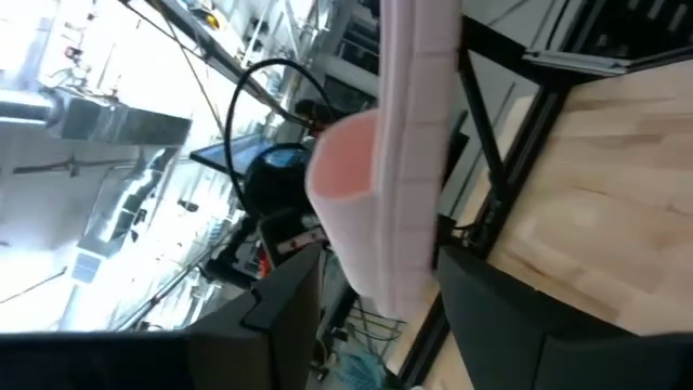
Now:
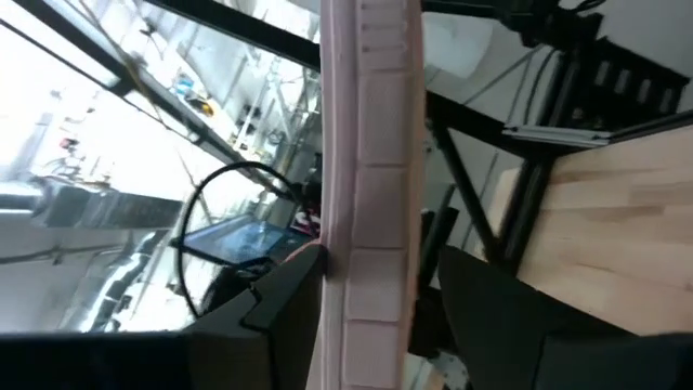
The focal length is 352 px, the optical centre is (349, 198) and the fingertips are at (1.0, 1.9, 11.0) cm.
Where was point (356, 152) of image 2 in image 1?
[413, 40]
